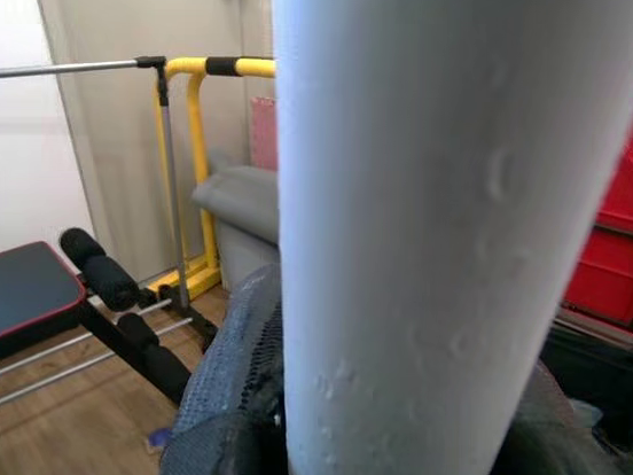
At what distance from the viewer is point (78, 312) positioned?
71.7 cm

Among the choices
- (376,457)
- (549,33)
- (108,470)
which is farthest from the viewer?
(108,470)

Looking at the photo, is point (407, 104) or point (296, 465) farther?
point (296, 465)

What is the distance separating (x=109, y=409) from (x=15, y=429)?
7.63 inches

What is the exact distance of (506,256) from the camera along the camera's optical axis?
0.155ft

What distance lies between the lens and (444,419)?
56mm

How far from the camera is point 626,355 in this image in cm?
79.2

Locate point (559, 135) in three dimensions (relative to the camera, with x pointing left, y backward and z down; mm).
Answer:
(-22, -42, -9)

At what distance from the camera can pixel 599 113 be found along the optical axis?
0.042 m

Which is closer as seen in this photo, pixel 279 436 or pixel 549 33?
pixel 549 33

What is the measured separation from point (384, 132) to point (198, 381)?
4.6 cm

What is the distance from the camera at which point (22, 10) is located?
0.979m

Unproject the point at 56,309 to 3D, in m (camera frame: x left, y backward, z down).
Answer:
(0.397, -0.697, 0.109)

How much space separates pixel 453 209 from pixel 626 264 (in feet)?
3.483

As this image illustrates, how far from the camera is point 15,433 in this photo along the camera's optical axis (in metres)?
0.996

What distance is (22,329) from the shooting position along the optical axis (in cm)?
65.8

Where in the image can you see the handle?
[423,227]

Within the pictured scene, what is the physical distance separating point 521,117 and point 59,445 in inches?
46.43
